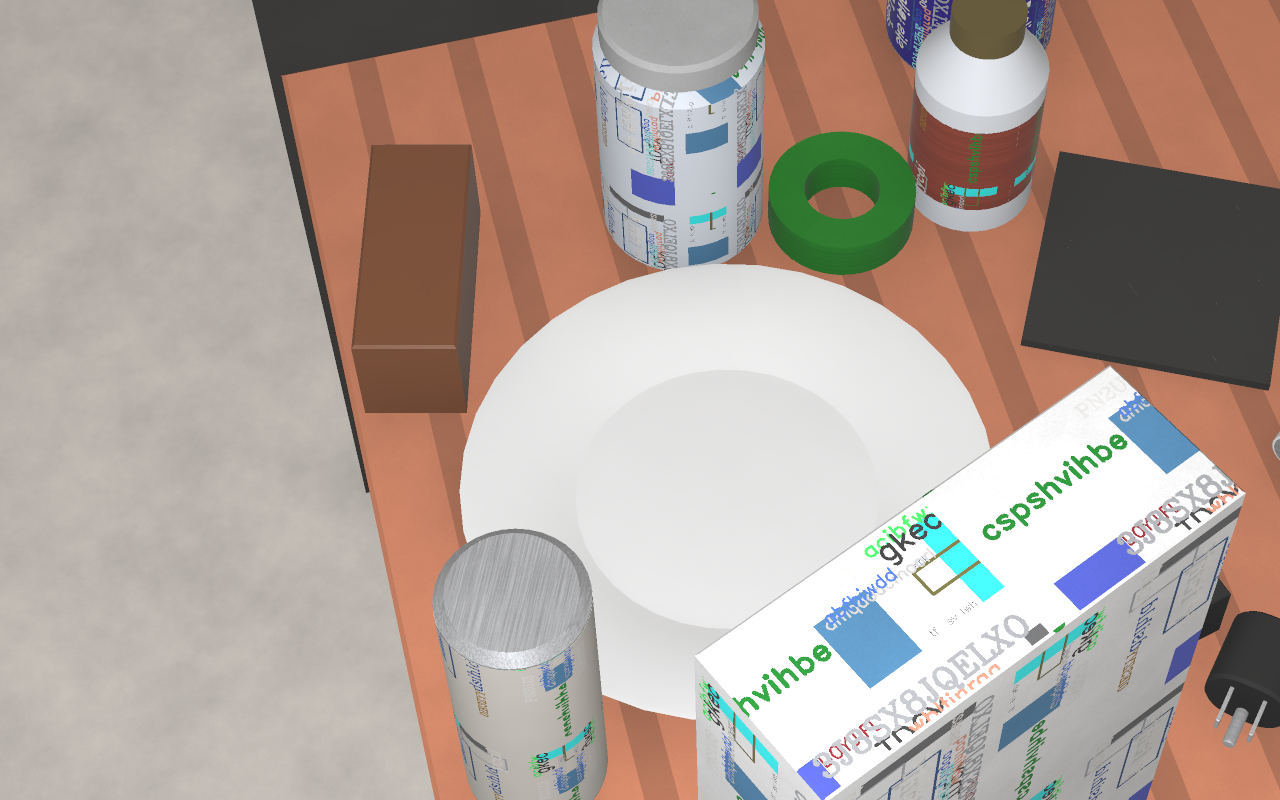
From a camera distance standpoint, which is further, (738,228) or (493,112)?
(493,112)

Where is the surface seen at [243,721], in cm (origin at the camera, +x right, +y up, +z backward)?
(-29.0, -23.5, -186.3)

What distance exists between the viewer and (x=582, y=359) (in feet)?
3.40

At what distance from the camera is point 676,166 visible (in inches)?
39.70

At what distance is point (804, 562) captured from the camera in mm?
991

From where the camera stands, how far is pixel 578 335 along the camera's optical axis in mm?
1041

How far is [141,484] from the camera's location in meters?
1.98

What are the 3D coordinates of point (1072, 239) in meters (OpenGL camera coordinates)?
(0.182, 0.068, -1.072)

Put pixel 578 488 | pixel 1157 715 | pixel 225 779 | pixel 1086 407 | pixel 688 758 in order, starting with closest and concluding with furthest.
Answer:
pixel 1086 407
pixel 1157 715
pixel 688 758
pixel 578 488
pixel 225 779

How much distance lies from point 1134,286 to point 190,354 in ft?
3.73

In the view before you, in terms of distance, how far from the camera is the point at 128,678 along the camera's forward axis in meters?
1.89

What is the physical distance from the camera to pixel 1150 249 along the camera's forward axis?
1.07 metres

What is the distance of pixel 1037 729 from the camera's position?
2.509 feet

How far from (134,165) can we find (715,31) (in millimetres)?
1266

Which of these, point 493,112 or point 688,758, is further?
point 493,112

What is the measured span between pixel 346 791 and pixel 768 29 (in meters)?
0.86

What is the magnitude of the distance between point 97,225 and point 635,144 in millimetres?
1203
